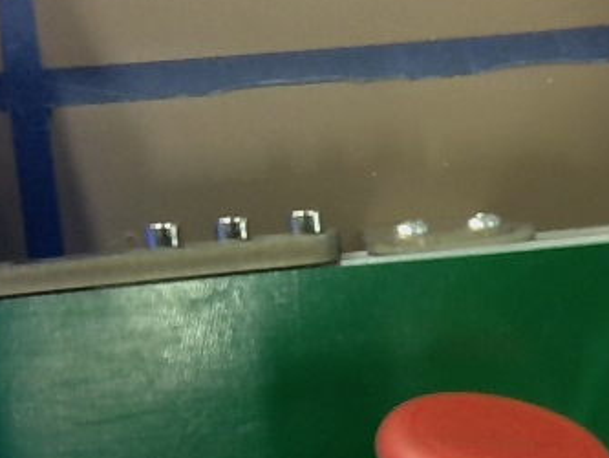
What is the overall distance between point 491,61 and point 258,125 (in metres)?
0.068

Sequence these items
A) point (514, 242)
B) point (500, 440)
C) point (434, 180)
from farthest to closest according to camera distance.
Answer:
point (434, 180) → point (514, 242) → point (500, 440)

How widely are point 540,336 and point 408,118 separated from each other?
92mm

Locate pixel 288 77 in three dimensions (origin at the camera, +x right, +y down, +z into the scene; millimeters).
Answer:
(-4, -42, 243)

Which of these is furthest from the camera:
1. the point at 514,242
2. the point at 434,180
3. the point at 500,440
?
the point at 434,180

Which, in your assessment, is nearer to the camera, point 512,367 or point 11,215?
point 512,367

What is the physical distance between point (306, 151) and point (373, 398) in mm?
92

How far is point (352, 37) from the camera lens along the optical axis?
24.1cm

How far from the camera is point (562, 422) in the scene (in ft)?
0.489

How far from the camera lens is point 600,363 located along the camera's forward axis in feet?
0.553

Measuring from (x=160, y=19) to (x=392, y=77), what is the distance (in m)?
0.066

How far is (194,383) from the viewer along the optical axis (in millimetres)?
176

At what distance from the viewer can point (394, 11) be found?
0.239 metres

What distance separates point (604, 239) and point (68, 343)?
111mm

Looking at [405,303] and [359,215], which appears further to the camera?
[359,215]

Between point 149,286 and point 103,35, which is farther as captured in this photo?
point 103,35

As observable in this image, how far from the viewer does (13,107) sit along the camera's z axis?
24.9 centimetres

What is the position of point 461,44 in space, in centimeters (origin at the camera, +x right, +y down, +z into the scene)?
(4.4, -5.2, 24.0)

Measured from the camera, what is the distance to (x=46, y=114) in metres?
0.249

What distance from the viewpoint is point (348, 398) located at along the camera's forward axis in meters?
0.174

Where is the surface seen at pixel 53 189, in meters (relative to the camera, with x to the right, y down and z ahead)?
(-0.070, -0.011, 0.250)

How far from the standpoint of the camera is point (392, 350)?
172 millimetres
